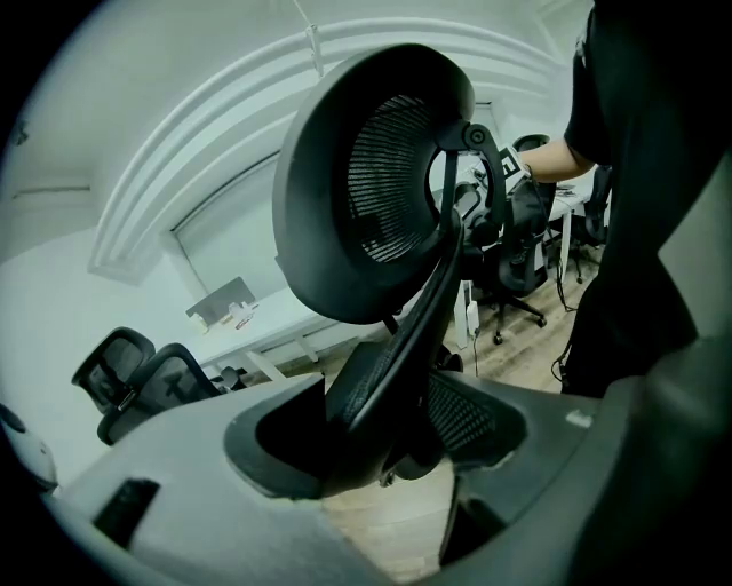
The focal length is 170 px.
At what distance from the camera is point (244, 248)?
1.315 metres

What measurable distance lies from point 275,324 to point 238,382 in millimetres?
396

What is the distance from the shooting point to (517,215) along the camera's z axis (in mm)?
670

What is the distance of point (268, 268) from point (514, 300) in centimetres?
205.2

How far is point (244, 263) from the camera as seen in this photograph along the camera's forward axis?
53.76 inches

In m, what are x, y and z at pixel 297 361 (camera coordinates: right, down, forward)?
(-0.730, 0.726, 1.624)

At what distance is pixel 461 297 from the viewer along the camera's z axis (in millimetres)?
910

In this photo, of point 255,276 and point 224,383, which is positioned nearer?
point 224,383

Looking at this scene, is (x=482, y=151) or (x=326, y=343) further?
(x=326, y=343)

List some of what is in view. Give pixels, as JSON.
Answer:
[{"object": "headrest", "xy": [372, 184]}]

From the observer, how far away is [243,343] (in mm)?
771

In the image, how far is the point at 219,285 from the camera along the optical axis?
1.392 meters

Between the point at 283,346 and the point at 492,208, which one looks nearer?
the point at 492,208

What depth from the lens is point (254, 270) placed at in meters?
1.409

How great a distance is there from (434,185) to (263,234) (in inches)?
60.88

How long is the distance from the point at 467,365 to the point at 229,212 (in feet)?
7.143

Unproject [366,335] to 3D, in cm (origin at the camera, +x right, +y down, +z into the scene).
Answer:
(-2.6, 43.8, 162.5)

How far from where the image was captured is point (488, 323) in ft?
3.823
